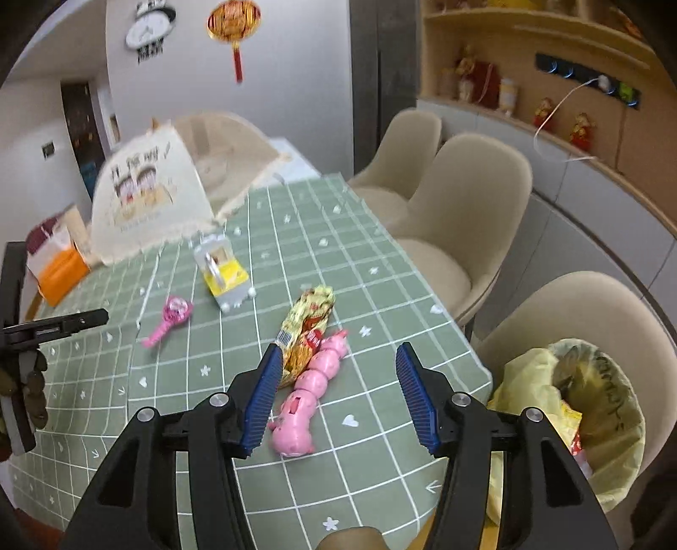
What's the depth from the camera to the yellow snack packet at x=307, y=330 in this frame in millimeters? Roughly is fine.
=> 279 millimeters.
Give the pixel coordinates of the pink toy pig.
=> x=313, y=389
